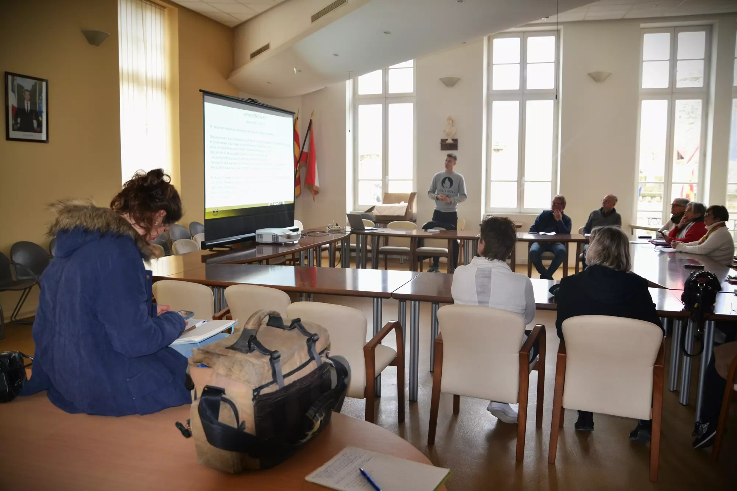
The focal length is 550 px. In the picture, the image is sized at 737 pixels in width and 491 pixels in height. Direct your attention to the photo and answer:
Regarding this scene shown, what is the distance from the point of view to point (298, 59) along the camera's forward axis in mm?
7492

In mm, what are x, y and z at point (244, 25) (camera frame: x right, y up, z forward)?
(-1973, 3506, 8672)

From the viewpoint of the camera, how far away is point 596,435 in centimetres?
306

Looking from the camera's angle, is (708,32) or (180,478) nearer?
(180,478)

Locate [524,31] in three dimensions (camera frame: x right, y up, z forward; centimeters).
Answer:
(265, 364, 925)

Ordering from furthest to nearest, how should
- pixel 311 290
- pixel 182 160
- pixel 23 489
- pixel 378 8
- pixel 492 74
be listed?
pixel 492 74 > pixel 182 160 > pixel 378 8 > pixel 311 290 > pixel 23 489

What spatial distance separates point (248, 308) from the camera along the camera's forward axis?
3182mm

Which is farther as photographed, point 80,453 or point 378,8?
point 378,8

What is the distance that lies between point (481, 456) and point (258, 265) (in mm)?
2426

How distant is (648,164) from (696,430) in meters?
7.30

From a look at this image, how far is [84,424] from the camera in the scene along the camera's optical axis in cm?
162

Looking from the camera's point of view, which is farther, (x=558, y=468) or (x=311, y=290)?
(x=311, y=290)

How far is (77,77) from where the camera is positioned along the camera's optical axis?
6.17 meters

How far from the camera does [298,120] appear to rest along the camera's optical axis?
1005 centimetres

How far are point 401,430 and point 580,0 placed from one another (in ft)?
15.7

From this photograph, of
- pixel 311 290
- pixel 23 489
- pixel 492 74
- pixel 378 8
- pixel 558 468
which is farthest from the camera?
pixel 492 74

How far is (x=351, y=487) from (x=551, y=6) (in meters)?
5.78

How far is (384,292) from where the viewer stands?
344cm

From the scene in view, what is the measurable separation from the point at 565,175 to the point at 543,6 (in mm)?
3991

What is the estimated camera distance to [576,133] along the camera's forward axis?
9078mm

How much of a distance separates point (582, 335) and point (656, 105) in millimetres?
8039

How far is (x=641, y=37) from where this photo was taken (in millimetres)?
8922

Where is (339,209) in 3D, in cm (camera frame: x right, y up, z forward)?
(-53, 67, 1012)
